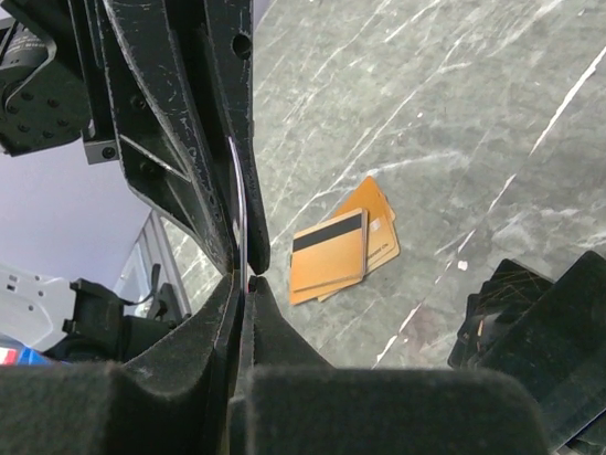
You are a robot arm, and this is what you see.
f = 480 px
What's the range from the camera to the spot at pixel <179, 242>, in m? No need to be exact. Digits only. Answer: 0.68
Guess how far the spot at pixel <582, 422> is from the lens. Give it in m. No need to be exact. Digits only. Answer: 0.22
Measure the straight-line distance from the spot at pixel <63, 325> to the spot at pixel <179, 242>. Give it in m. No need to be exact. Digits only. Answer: 0.23
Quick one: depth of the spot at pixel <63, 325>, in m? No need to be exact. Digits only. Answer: 0.47
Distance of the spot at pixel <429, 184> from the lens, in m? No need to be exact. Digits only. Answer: 0.34
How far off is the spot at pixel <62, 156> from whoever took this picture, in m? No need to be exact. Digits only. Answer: 0.69
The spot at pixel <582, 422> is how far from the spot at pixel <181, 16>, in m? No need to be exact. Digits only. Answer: 0.24
